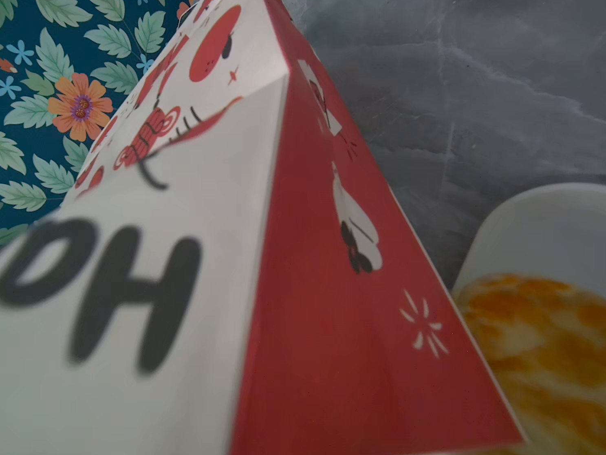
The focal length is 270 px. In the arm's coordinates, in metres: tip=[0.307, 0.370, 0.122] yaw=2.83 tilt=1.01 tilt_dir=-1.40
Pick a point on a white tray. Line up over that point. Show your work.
White tray: pixel (568, 231)
Spot straight below the gripper: (369, 369)
Gap right in the picture ≈ 0.107 m
Gap up in the picture ≈ 0.060 m
Picture right, in the arm's axes = (cos(yaw), sin(yaw)) = (cos(2.83), sin(2.83)) = (-0.952, 0.307)
Picture up, in the arm's axes = (-sin(yaw), cos(yaw)) = (-0.307, -0.952)
Move = gap right * picture right + gap up * picture up = 0.107 * (-0.952, 0.307) + 0.060 * (-0.307, -0.952) = (-0.120, -0.024) m
New position = tip + move = (0.307, 0.370) + (-0.120, -0.024) = (0.187, 0.346) m
Distance to move = sqrt((-0.120)^2 + (-0.024)^2) = 0.122 m
Lined up before the move (within 0.02 m)? 0.122 >= 0.02, so no
